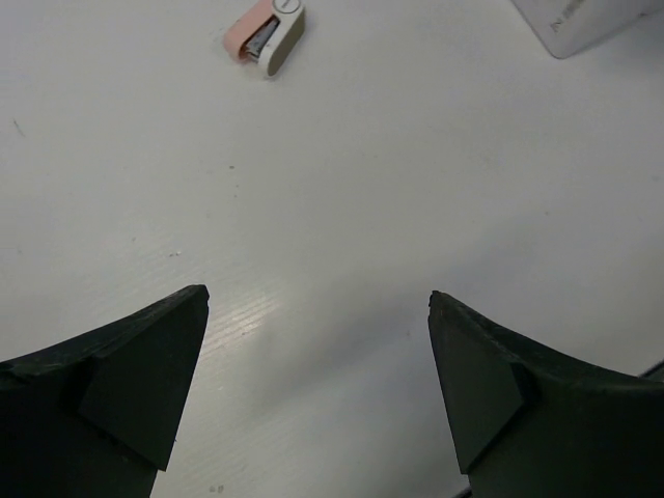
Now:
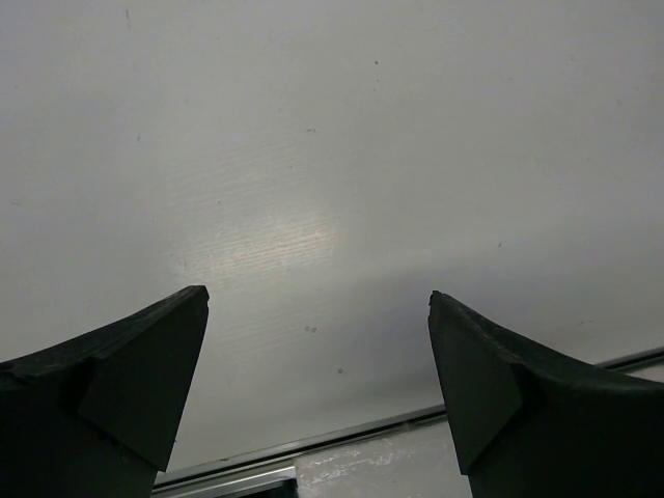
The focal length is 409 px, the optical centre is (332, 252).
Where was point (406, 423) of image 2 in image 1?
out of view
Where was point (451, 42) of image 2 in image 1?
[307, 130]
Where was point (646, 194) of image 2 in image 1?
[540, 243]
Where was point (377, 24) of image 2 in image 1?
[224, 127]
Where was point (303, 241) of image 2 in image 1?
hidden
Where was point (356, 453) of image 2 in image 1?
out of view
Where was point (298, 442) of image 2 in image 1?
out of view
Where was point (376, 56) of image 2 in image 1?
[229, 160]
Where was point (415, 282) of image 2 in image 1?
[326, 400]
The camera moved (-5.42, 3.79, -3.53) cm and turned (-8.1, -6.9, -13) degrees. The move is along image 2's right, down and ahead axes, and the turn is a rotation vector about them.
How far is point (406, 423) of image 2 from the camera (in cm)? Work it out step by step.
Same point in image 1: out of view, so can't triangulate
Depth by eye ≈ 32.1 cm
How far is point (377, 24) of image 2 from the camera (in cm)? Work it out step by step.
Same point in image 1: (224, 127)
Lens distortion: small
Without the rotation = (224, 127) rotated by (8.1, 6.9, 13) degrees = (309, 47)
Parallax in x = 309 - 377 = -68 px
Pixels from centre = 309 - 332 = -23 px
Depth = (focal length · move right - pixels from centre · move ahead) / parallax = (409 · (-5.42) - (-23) · (-3.53)) / (-68) = (-2216.78 - 81.19) / (-68) = -2297.97 / (-68) = 33.8 cm
